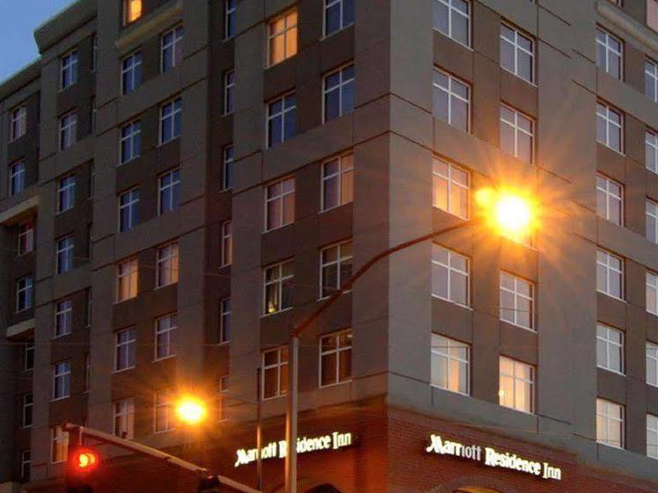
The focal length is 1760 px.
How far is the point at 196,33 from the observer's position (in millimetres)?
64957

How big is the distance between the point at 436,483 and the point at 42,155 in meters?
31.3

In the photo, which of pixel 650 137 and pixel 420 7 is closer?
pixel 420 7

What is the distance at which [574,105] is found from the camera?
62042 mm

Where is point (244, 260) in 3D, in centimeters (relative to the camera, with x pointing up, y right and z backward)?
(-46, -281, -5993)

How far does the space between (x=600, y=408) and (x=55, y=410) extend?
2335cm

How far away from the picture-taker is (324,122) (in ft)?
188

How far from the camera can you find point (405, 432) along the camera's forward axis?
2062 inches

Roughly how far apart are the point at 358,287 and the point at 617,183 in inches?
572

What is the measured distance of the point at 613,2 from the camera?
65.7 metres

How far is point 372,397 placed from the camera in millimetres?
52524

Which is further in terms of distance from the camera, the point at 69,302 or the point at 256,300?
the point at 69,302

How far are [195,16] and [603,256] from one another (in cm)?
1734

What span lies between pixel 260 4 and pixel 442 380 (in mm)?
15446

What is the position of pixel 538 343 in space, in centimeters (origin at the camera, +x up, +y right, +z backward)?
(-325, 703, -5869)

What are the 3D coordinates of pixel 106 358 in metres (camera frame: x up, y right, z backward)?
(-4.27, -8.44, -68.35)

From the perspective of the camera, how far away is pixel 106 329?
225 feet

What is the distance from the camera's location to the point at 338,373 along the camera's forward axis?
54.5m

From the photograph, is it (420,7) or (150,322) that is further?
(150,322)

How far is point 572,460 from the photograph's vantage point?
193 feet

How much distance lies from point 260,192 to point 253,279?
3.01 metres
